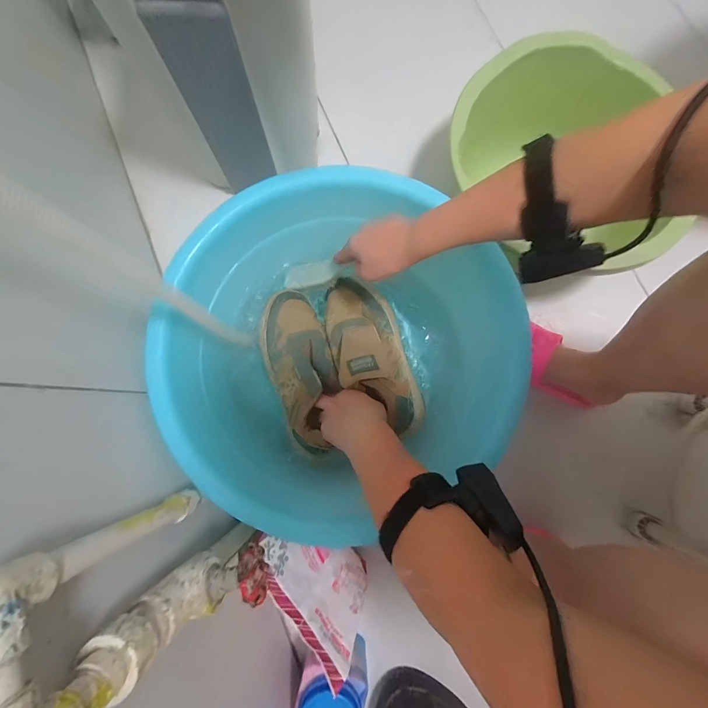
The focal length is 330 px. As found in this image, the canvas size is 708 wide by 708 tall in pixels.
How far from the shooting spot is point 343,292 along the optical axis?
53.5 centimetres

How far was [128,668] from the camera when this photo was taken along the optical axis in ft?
0.691

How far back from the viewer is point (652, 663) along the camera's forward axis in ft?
0.520

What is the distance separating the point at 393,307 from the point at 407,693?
0.552 metres

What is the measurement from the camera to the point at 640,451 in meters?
0.541

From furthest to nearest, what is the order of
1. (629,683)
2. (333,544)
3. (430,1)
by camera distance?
(430,1), (333,544), (629,683)

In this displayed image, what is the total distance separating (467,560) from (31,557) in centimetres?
26.5

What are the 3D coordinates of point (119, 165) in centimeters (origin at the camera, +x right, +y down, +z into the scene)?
(-45.5, -36.5, 64.9)

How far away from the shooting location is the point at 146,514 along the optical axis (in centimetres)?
28.4

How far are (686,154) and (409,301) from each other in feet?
1.131

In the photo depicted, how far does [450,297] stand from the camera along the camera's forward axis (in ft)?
1.651

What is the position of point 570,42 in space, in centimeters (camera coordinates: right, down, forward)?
(31.5, -45.4, 48.8)

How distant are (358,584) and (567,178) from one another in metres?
0.504

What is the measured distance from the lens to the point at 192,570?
0.292m

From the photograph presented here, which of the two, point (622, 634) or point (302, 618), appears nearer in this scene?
point (622, 634)

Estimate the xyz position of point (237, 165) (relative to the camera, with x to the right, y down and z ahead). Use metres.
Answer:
(-0.184, -0.299, 0.531)

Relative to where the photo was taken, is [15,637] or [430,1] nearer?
[15,637]

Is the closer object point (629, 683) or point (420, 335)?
point (629, 683)

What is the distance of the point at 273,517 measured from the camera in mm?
376

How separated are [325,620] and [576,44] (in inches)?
32.85

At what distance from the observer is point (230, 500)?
0.372 meters

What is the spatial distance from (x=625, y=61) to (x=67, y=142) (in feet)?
2.976

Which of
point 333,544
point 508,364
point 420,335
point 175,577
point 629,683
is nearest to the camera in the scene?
point 629,683
